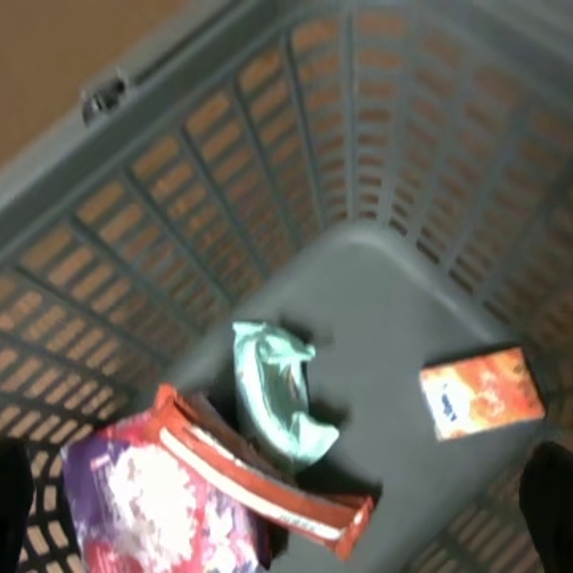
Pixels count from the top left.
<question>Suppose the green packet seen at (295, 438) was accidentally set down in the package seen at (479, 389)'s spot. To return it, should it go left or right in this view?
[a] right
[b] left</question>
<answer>[b] left</answer>
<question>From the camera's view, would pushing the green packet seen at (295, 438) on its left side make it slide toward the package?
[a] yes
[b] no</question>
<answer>[a] yes</answer>
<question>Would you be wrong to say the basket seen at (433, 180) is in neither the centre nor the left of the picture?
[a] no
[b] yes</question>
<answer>[a] no</answer>
